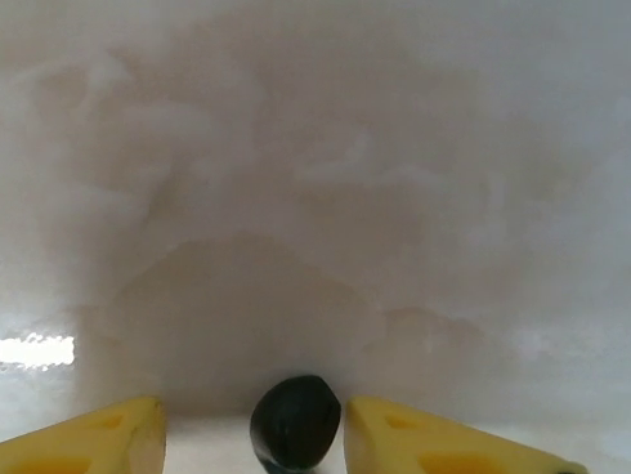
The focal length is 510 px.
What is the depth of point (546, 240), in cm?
8.7
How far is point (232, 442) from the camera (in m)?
0.098
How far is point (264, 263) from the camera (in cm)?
8.8
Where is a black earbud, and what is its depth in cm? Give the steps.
Pixel: (296, 417)
Opposite edges: (252, 440), (326, 452)
Span in the image = √((326 - 252)² + (452 - 440)²) = 75 px
Physical span ≈ 1.3 cm
Depth = focal length × physical span / span in the image = 510 × 1.3 / 75 = 8.8 cm
